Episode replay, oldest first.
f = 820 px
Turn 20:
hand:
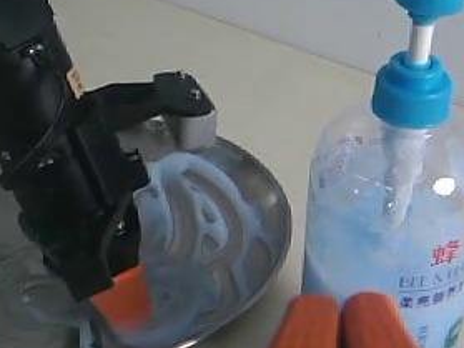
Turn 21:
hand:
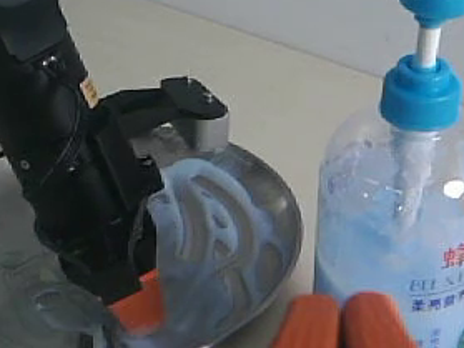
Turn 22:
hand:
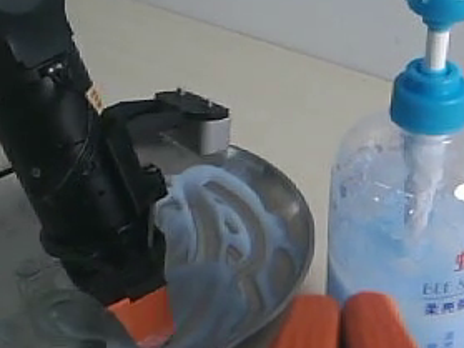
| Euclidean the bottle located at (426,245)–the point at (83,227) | 19.3 cm |
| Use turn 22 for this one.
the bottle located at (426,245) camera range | 36.6 cm |
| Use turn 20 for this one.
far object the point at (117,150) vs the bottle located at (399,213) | the point at (117,150) |
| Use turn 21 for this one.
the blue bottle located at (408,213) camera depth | 36.7 cm |
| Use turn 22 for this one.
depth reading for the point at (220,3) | 89.4 cm |
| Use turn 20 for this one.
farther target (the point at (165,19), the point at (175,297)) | the point at (165,19) |
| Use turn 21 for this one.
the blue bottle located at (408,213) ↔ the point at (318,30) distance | 48.4 cm |
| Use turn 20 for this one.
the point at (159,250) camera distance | 59.3 cm |
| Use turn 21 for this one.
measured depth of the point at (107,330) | 53.8 cm |
